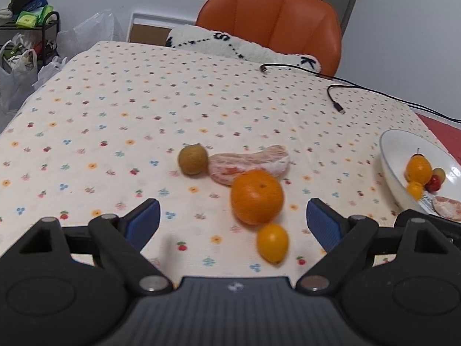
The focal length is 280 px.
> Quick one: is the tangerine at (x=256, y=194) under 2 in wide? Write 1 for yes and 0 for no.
1
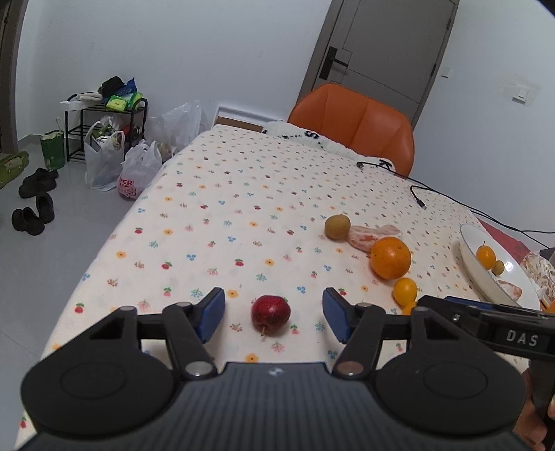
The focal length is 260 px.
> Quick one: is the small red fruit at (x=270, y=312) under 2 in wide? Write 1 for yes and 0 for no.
1
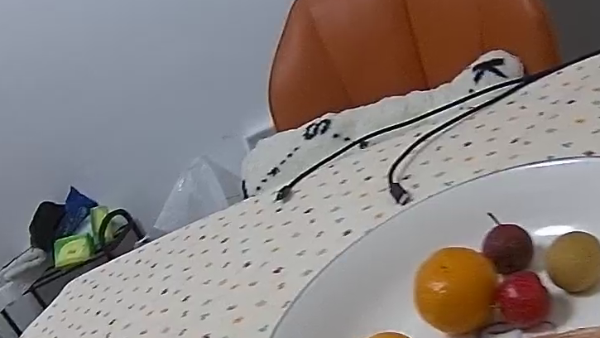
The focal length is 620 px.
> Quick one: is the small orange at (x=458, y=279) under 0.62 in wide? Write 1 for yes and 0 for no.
0
